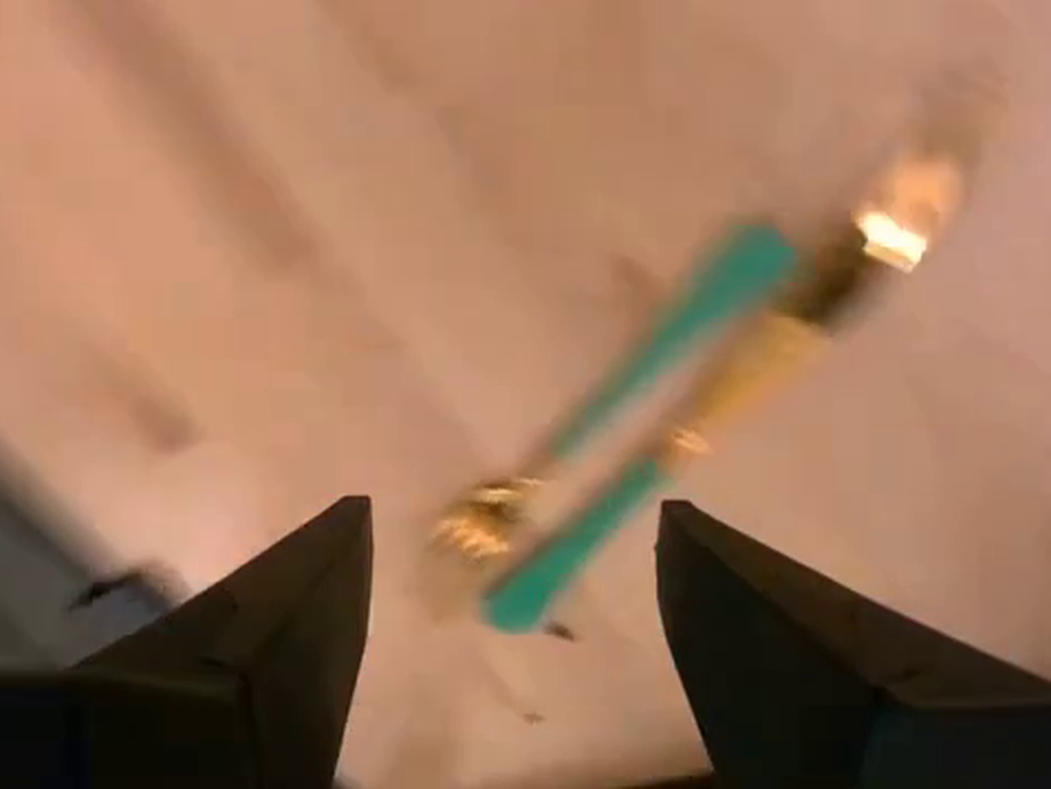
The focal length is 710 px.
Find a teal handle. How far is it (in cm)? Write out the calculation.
Pixel: (745, 267)
Endpoints: (547, 452), (781, 235)
Size in pixels = sqrt((781 - 547)^2 + (452 - 235)^2) = 319 px
Real size ≈ 10.0 cm
Distance = focal length * real size / size in pixels = 710 * 10.0 / 319 = 22.3 cm
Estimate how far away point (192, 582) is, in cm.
32.2
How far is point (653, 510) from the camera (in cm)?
25.3
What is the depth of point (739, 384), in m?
0.222
